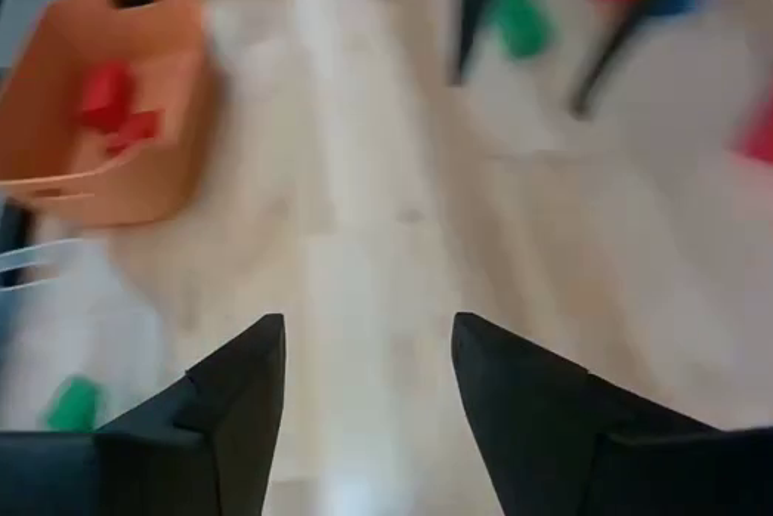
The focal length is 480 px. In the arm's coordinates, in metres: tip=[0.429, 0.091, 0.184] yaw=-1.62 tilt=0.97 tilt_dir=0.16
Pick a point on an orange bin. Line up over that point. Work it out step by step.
Orange bin: at (133, 22)
Spot straight below the gripper: (442, 466)
Gap right in the picture ≈ -0.207 m
Gap up in the picture ≈ 0.354 m
Picture right, in the arm's axes = (cos(yaw), sin(yaw)) = (cos(-1.62), sin(-1.62)) = (-0.049, -0.999)
Picture up, in the arm's axes = (-sin(yaw), cos(yaw)) = (0.999, -0.049)
Move = gap right · picture right + gap up · picture up = -0.207 · (-0.049, -0.999) + 0.354 · (0.999, -0.049) = (0.364, 0.189) m
Target = tip + move = (0.429, 0.091) + (0.364, 0.189) = (0.793, 0.280) m
Length of the move = √(0.364² + 0.189²) = 0.410 m
Lined up before moving (within 0.02 m)? 0.410 ≥ 0.02, so no
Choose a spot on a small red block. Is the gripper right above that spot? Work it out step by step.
Small red block: at (110, 82)
Spot straight below the gripper: (442, 466)
Gap right in the picture ≈ -0.221 m
Gap up in the picture ≈ 0.291 m
Picture right, in the arm's axes = (cos(yaw), sin(yaw)) = (cos(-1.62), sin(-1.62)) = (-0.049, -0.999)
Picture up, in the arm's axes = (-sin(yaw), cos(yaw)) = (0.999, -0.049)
Move = gap right · picture right + gap up · picture up = -0.221 · (-0.049, -0.999) + 0.291 · (0.999, -0.049) = (0.302, 0.207) m
Target = tip + move = (0.429, 0.091) + (0.302, 0.207) = (0.731, 0.298) m
Length of the move = √(0.302² + 0.207²) = 0.366 m
Lined up (within 0.02 m)? 0.366 ≥ 0.02, so no
